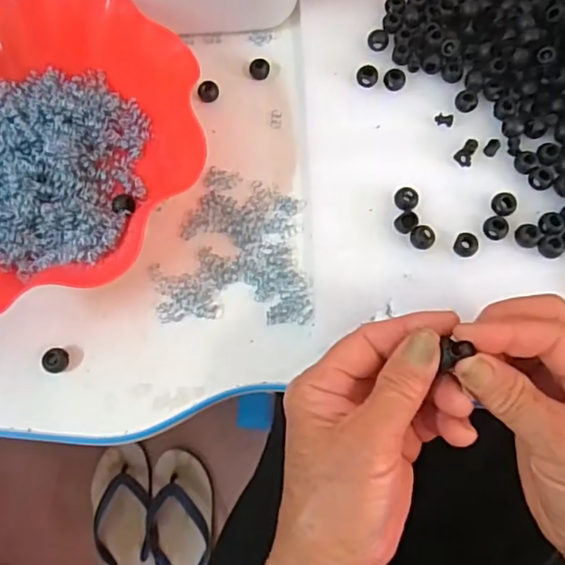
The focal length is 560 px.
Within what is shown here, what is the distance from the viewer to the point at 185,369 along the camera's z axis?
0.361m

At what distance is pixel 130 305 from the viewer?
37.2 cm

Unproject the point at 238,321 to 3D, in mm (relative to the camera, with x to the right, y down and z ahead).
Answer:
(-29, 25, 368)

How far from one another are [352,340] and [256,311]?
0.097 metres

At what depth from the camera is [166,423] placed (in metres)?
0.355

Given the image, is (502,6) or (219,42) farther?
(219,42)

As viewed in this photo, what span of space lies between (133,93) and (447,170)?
23.1cm

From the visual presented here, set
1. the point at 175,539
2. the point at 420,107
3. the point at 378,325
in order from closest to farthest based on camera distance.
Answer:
the point at 378,325
the point at 420,107
the point at 175,539

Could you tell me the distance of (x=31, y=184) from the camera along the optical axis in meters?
0.376

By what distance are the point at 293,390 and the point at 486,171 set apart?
0.687 feet

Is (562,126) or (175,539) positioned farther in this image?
(175,539)

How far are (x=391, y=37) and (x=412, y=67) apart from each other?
30 millimetres

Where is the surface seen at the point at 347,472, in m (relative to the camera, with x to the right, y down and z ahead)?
(0.028, 0.083, 0.252)

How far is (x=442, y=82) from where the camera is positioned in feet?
1.310

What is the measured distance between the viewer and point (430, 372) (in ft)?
0.890

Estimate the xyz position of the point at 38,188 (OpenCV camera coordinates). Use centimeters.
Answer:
(-16.5, -6.4, 37.7)

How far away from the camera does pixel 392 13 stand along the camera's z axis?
41.3 cm

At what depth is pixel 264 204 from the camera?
0.389 meters

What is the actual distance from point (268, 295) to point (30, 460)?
0.829 metres

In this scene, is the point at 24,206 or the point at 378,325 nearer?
the point at 378,325

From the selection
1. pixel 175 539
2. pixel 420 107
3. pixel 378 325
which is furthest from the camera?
pixel 175 539

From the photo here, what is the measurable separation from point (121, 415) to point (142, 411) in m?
0.013

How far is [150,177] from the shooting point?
39.2 cm
